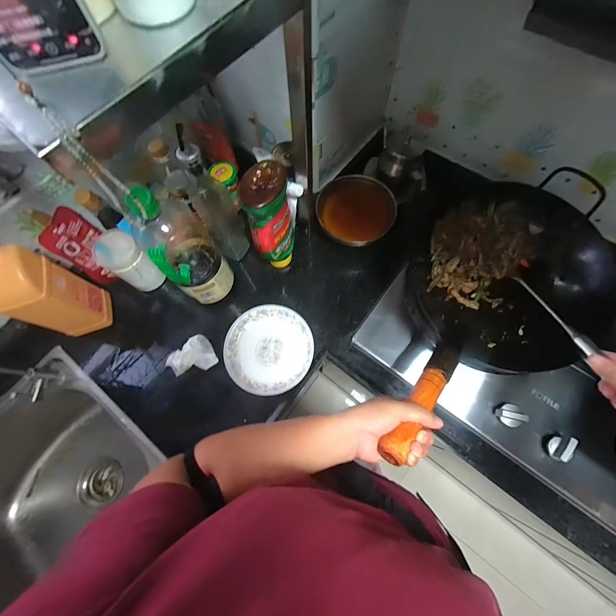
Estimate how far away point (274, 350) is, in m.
0.564
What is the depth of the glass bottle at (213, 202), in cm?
53.2
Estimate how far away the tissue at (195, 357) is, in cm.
56.9
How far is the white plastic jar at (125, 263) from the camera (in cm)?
59.7
